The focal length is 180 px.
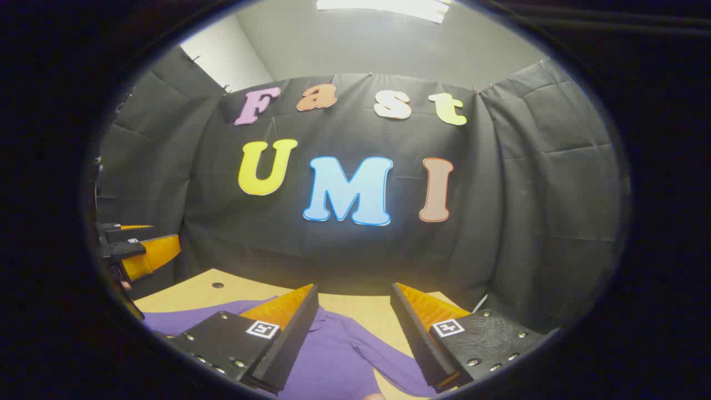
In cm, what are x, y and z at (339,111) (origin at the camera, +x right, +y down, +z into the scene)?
(-8.4, -50.7, 75.2)

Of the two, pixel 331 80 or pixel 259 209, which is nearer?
pixel 259 209

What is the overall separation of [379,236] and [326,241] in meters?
0.206

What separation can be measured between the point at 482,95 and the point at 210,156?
5.689ft

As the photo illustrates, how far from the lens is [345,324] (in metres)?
0.412

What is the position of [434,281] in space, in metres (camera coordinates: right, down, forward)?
(0.357, 0.398, 0.690)

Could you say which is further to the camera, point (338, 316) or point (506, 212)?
point (506, 212)

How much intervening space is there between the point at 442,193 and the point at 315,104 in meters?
0.789

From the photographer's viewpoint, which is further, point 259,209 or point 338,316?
point 259,209

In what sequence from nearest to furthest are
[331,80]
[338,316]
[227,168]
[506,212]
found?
[338,316], [506,212], [227,168], [331,80]

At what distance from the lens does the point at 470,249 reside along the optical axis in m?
0.665

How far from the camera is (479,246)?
657 mm

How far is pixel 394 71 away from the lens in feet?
3.082

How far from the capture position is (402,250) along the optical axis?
0.684 m

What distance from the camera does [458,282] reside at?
2.162 feet

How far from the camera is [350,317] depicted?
47.2 centimetres

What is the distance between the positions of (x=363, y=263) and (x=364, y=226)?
16.6cm

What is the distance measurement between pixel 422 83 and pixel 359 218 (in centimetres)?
100.2

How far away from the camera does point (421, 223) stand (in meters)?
0.693

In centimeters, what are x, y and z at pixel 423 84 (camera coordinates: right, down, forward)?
(41.1, -83.6, 79.5)

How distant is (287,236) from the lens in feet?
2.210

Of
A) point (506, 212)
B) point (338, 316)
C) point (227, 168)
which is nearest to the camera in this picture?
point (338, 316)

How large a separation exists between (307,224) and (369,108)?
68.0 cm
